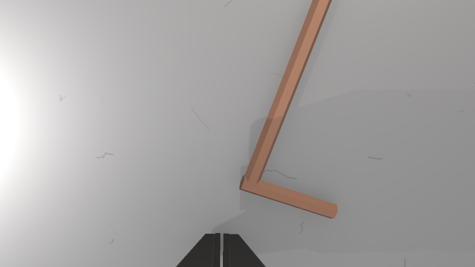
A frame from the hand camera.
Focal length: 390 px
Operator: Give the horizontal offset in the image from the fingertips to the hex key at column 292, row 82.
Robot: Right by 0.019 m
